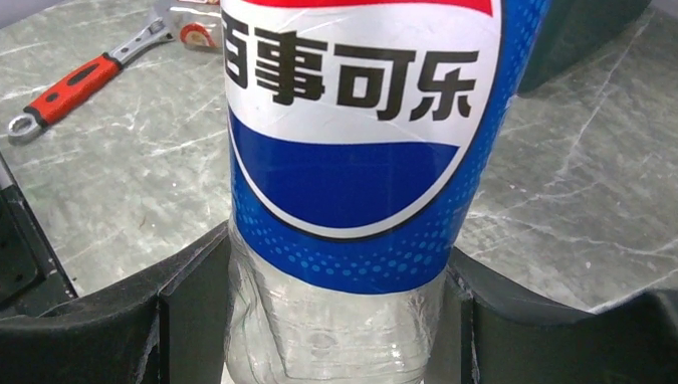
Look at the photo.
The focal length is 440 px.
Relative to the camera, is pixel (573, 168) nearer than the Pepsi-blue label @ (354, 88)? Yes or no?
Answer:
no
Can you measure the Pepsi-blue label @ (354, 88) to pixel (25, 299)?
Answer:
42 cm
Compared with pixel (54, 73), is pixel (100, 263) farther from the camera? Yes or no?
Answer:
no
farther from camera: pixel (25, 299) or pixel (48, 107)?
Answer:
pixel (48, 107)
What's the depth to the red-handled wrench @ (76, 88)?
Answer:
47 cm
